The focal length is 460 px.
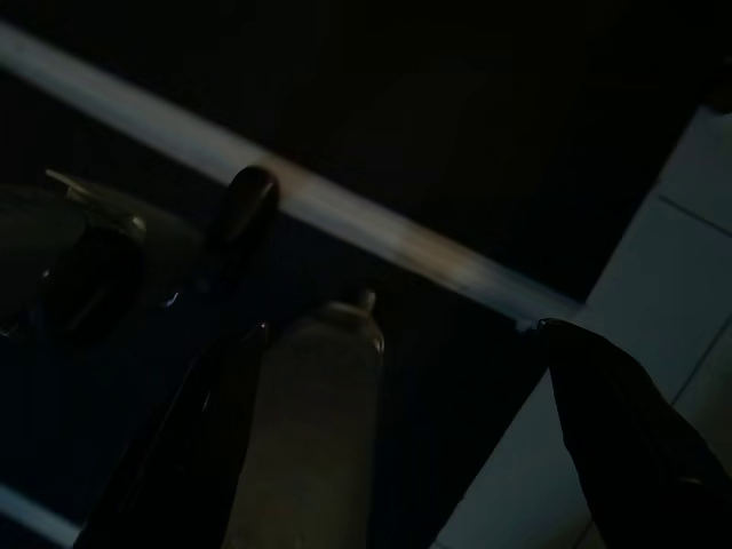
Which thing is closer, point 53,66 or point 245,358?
point 245,358

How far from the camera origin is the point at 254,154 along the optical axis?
0.638 m

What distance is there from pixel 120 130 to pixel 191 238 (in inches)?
12.23

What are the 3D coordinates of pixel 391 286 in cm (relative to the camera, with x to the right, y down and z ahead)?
(3.8, 2.4, 64.2)

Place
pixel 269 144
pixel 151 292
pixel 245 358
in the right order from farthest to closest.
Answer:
pixel 269 144 → pixel 151 292 → pixel 245 358

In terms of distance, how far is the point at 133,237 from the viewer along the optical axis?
0.340 m

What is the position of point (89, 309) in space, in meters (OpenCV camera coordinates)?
(-0.179, 0.026, 0.300)

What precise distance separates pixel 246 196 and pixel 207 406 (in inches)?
22.07

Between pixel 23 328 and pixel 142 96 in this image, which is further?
pixel 142 96

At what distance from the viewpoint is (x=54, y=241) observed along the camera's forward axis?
0.928 feet

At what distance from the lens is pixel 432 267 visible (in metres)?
0.646

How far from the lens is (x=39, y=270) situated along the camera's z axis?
0.897ft

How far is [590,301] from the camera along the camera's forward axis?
65.0 centimetres

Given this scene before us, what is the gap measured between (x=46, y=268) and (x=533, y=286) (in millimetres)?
565

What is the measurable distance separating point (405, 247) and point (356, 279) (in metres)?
0.082

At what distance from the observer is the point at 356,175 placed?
2.098 feet

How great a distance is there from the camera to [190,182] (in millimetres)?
640

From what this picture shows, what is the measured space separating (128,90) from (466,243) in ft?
1.686

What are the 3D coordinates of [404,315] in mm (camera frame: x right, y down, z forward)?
(56, 64, 646)

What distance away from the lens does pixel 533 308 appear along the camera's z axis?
2.120ft

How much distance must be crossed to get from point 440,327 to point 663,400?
1.890 ft

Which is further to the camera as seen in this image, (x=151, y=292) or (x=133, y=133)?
(x=133, y=133)

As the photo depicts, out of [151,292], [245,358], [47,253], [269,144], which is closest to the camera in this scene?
[245,358]
